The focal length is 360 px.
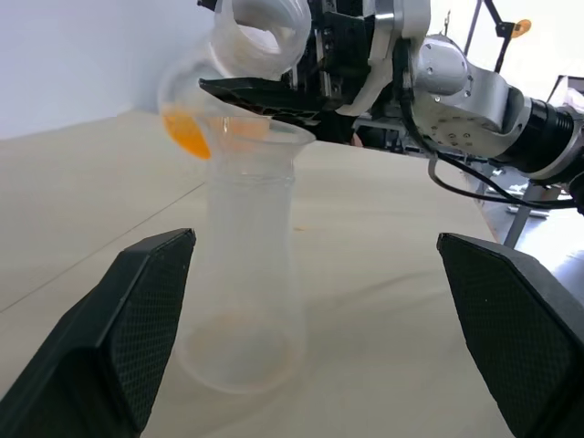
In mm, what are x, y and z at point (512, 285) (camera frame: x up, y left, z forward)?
(-13, -43, 70)

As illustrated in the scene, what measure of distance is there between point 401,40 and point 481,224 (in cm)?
35.6

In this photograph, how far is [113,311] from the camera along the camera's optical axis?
0.060 meters

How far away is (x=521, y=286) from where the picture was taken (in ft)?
0.222

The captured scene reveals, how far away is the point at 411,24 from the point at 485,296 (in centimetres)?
16.0

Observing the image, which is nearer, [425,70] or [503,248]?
[503,248]

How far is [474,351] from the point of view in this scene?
0.268 ft

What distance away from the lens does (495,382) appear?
7.4cm

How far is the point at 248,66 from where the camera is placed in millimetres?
180

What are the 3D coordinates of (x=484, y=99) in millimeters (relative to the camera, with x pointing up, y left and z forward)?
(87, -139, 257)

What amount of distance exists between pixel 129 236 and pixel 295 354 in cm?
20.8

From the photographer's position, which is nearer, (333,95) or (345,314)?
(333,95)

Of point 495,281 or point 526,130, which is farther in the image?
point 526,130

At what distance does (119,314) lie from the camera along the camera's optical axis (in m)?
0.061

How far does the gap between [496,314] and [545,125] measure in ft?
0.878

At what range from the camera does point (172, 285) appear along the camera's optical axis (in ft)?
0.268

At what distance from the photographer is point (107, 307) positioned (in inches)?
2.41
